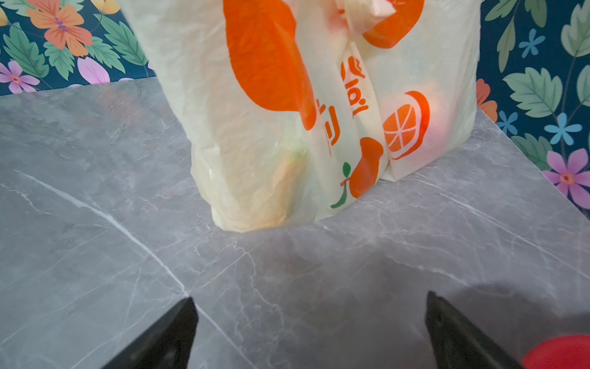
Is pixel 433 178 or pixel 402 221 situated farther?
pixel 433 178

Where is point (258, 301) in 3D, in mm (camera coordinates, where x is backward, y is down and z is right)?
(-171, 77, -25)

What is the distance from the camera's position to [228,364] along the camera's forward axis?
151 mm

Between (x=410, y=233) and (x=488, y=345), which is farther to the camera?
(x=410, y=233)

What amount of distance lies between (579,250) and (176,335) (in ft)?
0.87

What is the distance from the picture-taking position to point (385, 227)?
19.2cm

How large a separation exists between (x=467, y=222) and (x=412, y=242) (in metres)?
0.05

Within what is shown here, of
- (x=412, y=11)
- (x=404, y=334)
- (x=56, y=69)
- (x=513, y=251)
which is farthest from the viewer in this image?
(x=56, y=69)

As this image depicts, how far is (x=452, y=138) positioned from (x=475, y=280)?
0.338 ft

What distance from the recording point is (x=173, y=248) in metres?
0.20

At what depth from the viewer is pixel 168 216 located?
0.732 ft

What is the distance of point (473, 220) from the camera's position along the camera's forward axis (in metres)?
0.19

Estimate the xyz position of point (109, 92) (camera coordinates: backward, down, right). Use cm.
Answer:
(-37.1, -13.1, -28.0)

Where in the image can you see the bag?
[250, 136]

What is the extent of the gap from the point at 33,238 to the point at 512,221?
41.0 centimetres

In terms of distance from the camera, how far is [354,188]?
0.579 feet

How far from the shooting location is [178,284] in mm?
185

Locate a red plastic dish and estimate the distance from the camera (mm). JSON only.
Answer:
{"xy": [575, 360], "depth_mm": 95}

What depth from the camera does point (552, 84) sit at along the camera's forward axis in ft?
0.78
